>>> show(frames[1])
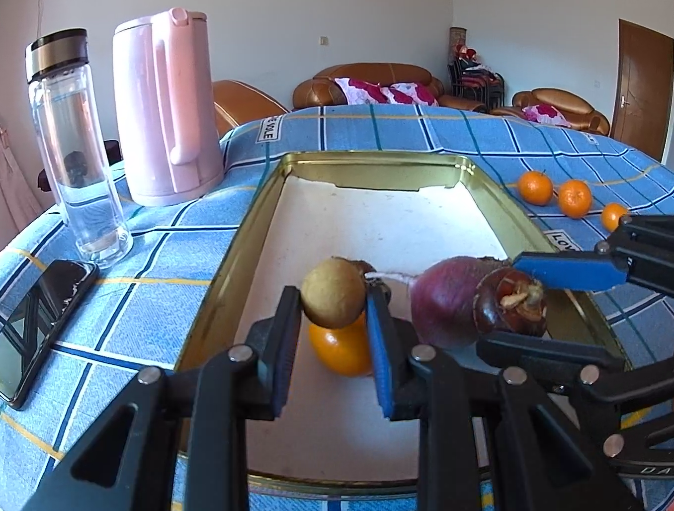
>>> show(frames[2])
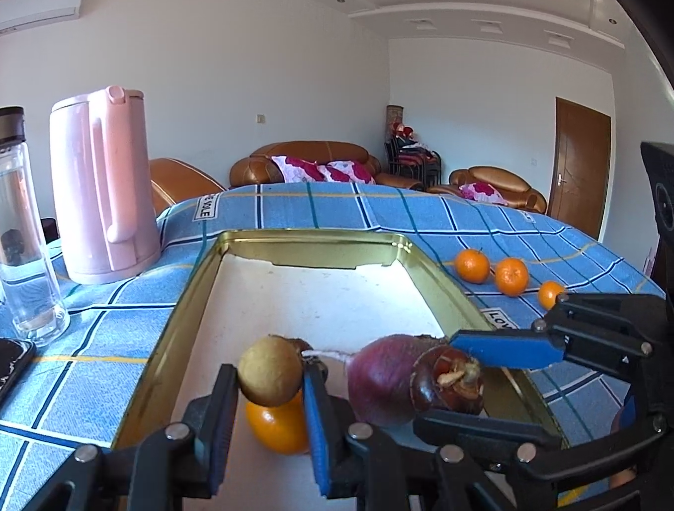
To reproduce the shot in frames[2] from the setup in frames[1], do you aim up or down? up
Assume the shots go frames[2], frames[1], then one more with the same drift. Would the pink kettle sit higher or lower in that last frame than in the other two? higher
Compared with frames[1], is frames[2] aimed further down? no
